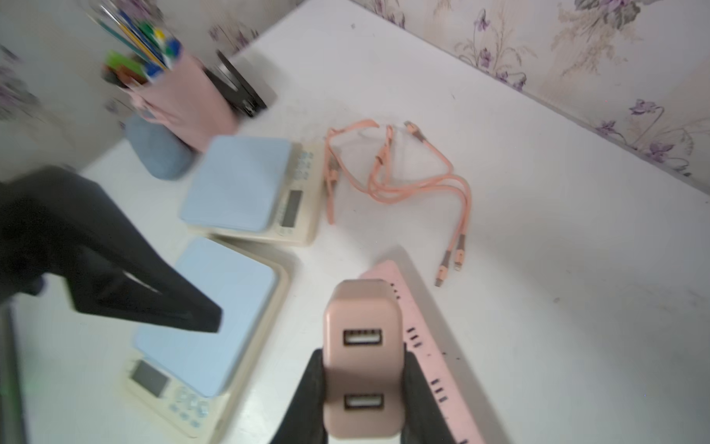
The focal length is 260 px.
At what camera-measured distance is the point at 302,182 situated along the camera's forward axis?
337 millimetres

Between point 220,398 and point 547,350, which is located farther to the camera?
point 220,398

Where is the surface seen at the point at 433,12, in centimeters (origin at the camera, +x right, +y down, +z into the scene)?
(12.4, -30.6, 40.1)

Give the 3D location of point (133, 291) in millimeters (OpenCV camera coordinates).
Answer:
(-121, 35, 148)

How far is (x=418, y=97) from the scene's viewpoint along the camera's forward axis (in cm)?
37.7

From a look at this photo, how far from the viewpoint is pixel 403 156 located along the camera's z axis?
34.5cm

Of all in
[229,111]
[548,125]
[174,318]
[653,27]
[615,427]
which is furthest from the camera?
[229,111]

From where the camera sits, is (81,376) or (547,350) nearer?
(547,350)

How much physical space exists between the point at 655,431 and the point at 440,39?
496 millimetres

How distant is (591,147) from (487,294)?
0.697 ft

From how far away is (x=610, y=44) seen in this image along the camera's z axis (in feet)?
0.876

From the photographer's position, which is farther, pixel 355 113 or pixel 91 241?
pixel 355 113

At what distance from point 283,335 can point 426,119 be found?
0.314 metres

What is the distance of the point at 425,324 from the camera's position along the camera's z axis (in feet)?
0.819

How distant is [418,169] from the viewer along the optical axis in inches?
13.09

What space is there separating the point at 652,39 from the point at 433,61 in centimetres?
24.0

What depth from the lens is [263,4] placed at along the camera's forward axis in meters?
0.536

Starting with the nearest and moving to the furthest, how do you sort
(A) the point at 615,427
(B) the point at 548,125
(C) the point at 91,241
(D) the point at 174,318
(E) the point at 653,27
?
(C) the point at 91,241, (D) the point at 174,318, (A) the point at 615,427, (E) the point at 653,27, (B) the point at 548,125

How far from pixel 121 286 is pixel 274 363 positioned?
17.7cm

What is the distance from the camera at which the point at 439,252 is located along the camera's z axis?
0.946 feet

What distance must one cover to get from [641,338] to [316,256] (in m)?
0.320

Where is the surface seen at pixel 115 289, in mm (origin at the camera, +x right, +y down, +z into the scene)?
(-131, 34, 148)

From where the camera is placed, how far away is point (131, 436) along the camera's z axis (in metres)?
0.285
